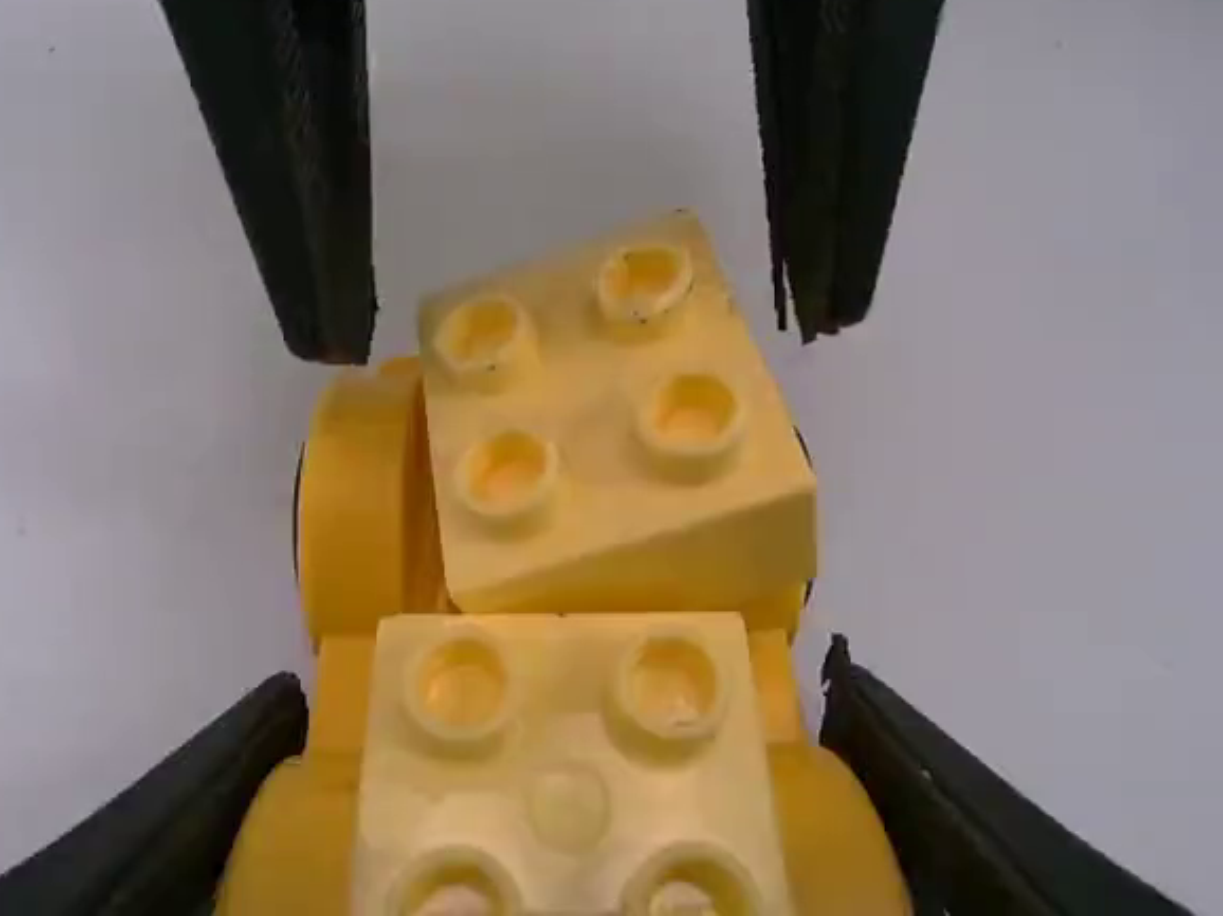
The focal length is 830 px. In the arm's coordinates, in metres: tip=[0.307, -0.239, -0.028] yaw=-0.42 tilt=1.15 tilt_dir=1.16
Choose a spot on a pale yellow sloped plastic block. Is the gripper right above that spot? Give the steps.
Pale yellow sloped plastic block: pixel (631, 557)
Spot straight below the gripper: (568, 716)
Error right in the image ≈ 0.007 m
Error up in the image ≈ 0.003 m
Image right, in the arm's axes = (cos(yaw), sin(yaw)) = (cos(-0.42), sin(-0.42)) = (0.913, -0.408)
Image up, in the arm's axes = (-sin(yaw), cos(yaw)) = (0.408, 0.913)
Move = error right × image right + error up × image up = 0.007 × (0.913, -0.408) + 0.003 × (0.408, 0.913) = (0.008, 0.000) m
Target = tip + move = (0.307, -0.239) + (0.008, 0.000) = (0.315, -0.239) m
Length of the move = √(0.008² + 0.000²) = 0.008 m
Lined up (within 0.02 m)? 0.008 < 0.02, so yes
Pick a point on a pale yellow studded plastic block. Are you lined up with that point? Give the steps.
Pale yellow studded plastic block: pixel (568, 716)
Spot straight below the gripper: (568, 716)
Error right in the image ≈ 0.001 m
Error up in the image ≈ -0.010 m
Image right, in the arm's axes = (cos(yaw), sin(yaw)) = (cos(-0.42), sin(-0.42)) = (0.913, -0.408)
Image up, in the arm's axes = (-sin(yaw), cos(yaw)) = (0.408, 0.913)
Move = error right × image right + error up × image up = 0.001 × (0.913, -0.408) + (-0.010) × (0.408, 0.913) = (-0.003, -0.010) m
Target = tip + move = (0.307, -0.239) + (-0.003, -0.010) = (0.304, -0.249) m
Length of the move = √((-0.003)² + (-0.010)²) = 0.010 m
Lined up (within 0.02 m)? 0.010 < 0.02, so yes
